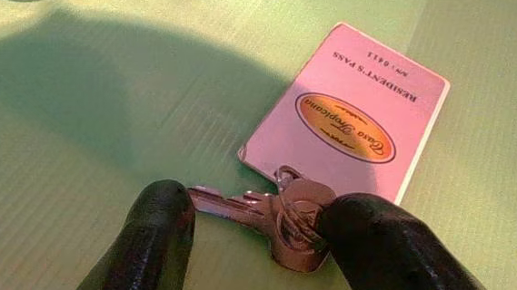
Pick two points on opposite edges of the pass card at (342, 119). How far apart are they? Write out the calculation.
Actual size ≈ 5.2 cm
Endpoints: (288, 89), (416, 161)
Size in pixels = √((416 - 288)² + (161 - 89)²) = 147 px
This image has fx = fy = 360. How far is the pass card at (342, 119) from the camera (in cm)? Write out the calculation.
Distance from the camera = focal length · actual size / size in pixels = 360 · 5.2 / 147 = 12.7 cm
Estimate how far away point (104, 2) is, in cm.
13.7
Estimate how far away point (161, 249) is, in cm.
6.9
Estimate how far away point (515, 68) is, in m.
0.157
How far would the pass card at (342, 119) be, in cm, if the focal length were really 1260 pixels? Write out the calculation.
Distance from the camera = focal length · actual size / size in pixels = 1260 · 5.2 / 147 = 44.6 cm
